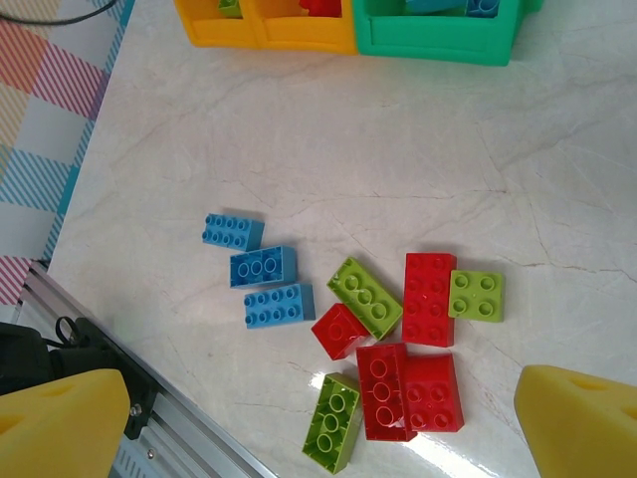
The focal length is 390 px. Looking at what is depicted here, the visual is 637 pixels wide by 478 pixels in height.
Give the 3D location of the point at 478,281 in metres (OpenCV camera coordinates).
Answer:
(0.107, 0.027, 0.254)

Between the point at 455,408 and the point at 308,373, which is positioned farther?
the point at 308,373

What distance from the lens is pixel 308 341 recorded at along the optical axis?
340 mm

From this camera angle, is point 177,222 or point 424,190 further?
point 177,222

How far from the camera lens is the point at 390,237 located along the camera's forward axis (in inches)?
12.36

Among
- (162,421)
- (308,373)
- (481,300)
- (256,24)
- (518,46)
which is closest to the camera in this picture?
(481,300)

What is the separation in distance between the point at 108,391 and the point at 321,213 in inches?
11.02

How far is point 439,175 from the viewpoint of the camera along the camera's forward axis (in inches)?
11.80

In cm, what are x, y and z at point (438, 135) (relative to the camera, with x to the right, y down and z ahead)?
(9.8, -8.2, 30.5)

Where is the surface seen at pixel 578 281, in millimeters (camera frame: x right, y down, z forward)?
(164, 25, 240)

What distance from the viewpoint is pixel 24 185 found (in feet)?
2.069

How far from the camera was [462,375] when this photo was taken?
26.7cm

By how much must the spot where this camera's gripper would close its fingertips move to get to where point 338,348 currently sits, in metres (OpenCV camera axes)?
(0.018, 0.047, 0.207)

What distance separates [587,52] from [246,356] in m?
0.362

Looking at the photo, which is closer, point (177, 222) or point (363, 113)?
point (363, 113)

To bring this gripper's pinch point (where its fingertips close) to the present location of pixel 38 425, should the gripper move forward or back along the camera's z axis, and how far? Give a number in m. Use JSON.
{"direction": "back", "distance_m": 0.027}

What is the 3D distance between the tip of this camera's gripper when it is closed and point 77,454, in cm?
5.1

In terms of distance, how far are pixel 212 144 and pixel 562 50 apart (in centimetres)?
34.7

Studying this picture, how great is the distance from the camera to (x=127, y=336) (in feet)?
1.591

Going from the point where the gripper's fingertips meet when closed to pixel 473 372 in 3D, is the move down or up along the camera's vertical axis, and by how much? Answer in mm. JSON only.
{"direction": "down", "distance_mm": 55}

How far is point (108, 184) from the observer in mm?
573

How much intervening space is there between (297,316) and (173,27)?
46.3 centimetres

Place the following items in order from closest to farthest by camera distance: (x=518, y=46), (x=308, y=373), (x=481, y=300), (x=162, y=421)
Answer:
1. (x=481, y=300)
2. (x=518, y=46)
3. (x=308, y=373)
4. (x=162, y=421)

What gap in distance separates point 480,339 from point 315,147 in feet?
0.717

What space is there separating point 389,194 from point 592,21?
17.6cm

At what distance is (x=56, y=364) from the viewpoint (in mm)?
426

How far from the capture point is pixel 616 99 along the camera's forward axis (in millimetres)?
245
